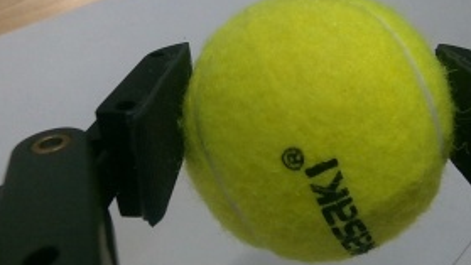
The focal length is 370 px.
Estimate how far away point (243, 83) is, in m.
0.080
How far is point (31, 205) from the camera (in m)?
0.058
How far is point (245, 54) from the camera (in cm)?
8.1
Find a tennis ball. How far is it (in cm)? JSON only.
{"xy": [316, 122], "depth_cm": 7.6}
